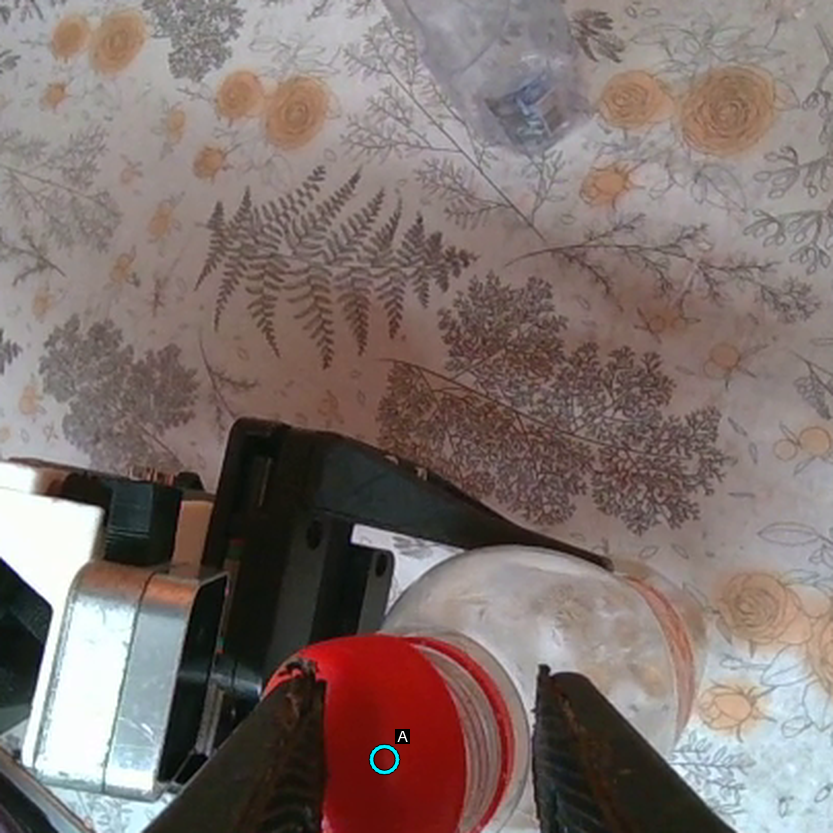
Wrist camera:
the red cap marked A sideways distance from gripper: left: 6mm
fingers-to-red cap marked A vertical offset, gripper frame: down: 5mm
